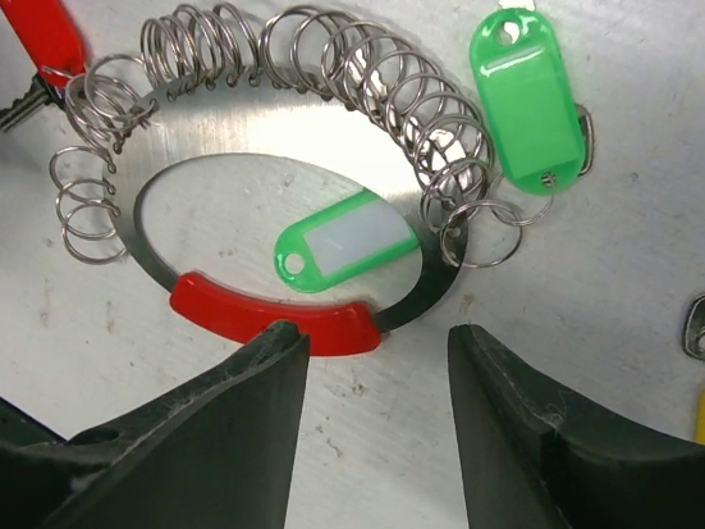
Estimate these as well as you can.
closest between the green tag at 347,258 and point 3,507 ... point 3,507
point 527,340 z distance from camera (m) ... 0.164
point 522,206 or point 233,128 nearer camera ... point 522,206
range point 233,128 to the green tag at 347,258 (m) ... 0.056
real distance point 522,206 to point 413,387 (m) ... 0.070
Distance (point 23,118, point 527,340) (m) ... 0.199
extra depth of point 23,118 over point 568,368 (m) ... 0.053
